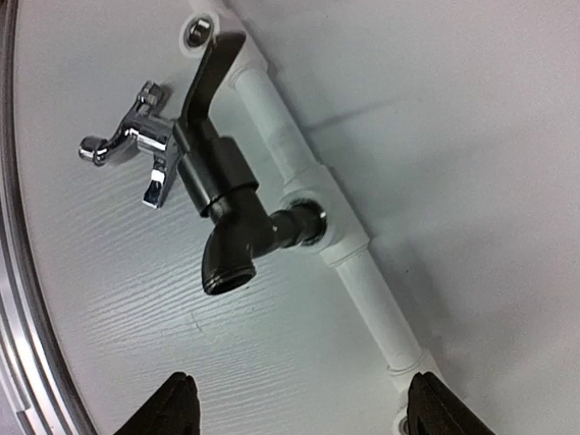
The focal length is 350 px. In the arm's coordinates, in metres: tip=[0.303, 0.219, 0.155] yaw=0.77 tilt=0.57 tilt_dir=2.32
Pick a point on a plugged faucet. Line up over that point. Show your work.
Plugged faucet: at (220, 182)
Spot straight below the gripper: (311, 308)
Gap right in the picture ≈ -0.038 m
Gap up in the picture ≈ 0.069 m
Picture right, in the arm's axes = (cos(yaw), sin(yaw)) = (cos(0.77), sin(0.77)) = (0.718, 0.696)
Picture up, in the arm's axes = (-sin(yaw), cos(yaw)) = (-0.696, 0.718)
Move = gap right × picture right + gap up × picture up = -0.038 × (0.718, 0.696) + 0.069 × (-0.696, 0.718) = (-0.075, 0.023) m
New position = tip + move = (0.303, 0.219) + (-0.075, 0.023) = (0.228, 0.242) m
Distance to move = √((-0.075)² + 0.023²) = 0.078 m
Lined up already (within 0.02 m)? 0.078 ≥ 0.02, so no
